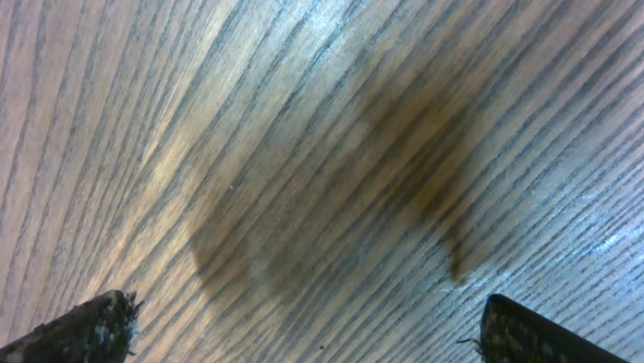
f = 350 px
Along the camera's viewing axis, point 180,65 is 109 mm out.
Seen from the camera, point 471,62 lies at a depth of 94 mm.
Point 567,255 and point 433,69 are 67 mm apart.
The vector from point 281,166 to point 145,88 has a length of 52 mm.
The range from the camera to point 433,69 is 96 mm.
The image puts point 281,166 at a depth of 112 mm.
